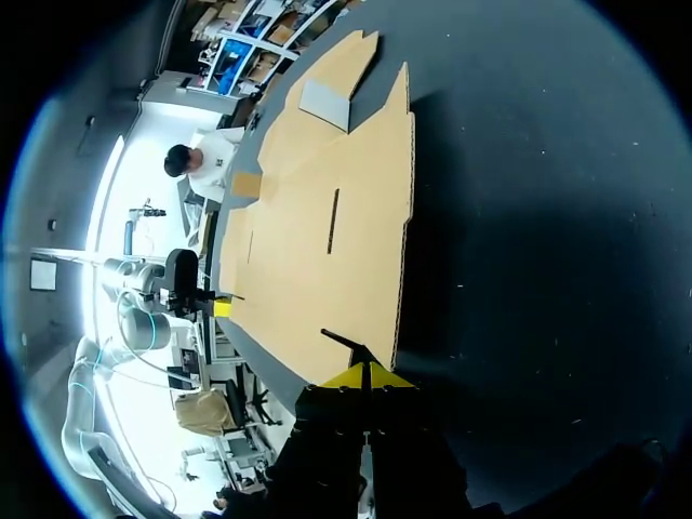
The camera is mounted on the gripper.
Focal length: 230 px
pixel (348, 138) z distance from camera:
14.1 cm
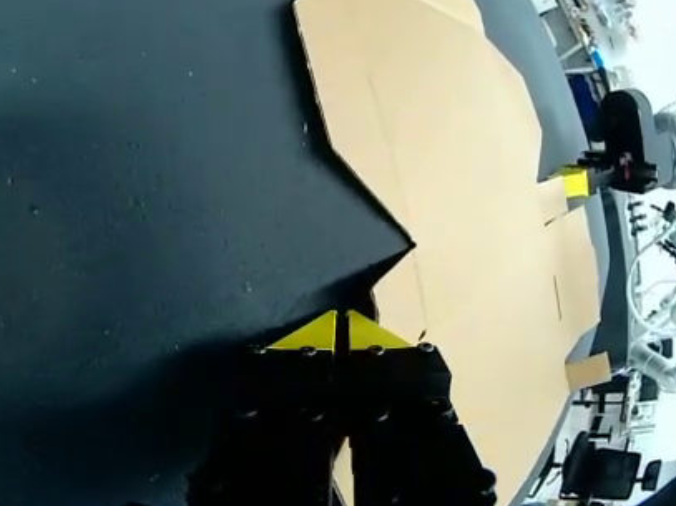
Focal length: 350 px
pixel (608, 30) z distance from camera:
268.5 cm
